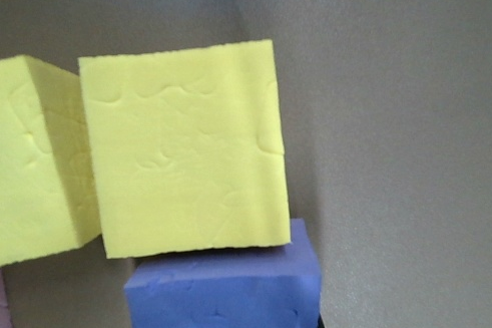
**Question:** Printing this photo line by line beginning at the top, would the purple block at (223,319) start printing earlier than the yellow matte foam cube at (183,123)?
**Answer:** no

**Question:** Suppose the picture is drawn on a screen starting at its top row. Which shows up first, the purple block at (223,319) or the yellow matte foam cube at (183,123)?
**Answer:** the yellow matte foam cube

